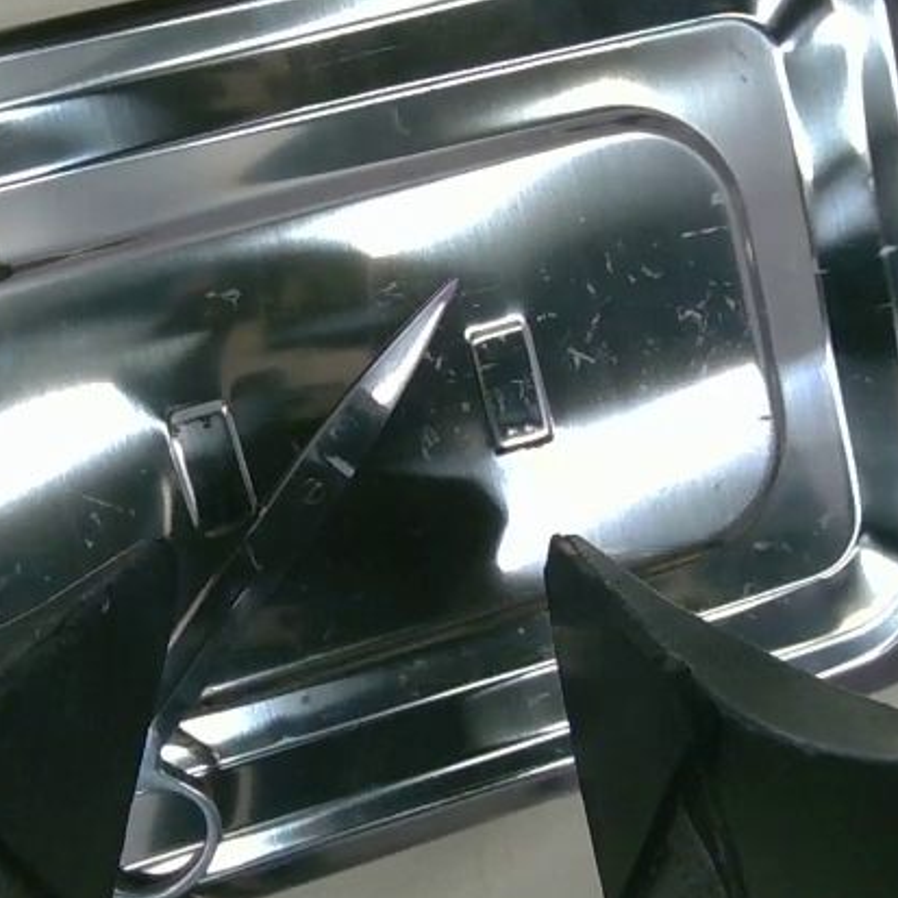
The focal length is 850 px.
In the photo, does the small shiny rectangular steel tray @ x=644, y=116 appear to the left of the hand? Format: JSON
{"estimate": false}
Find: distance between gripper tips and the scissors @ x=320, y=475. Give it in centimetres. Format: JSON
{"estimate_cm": 2.2}
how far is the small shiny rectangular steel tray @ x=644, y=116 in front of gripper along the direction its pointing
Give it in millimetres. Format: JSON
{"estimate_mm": 71}
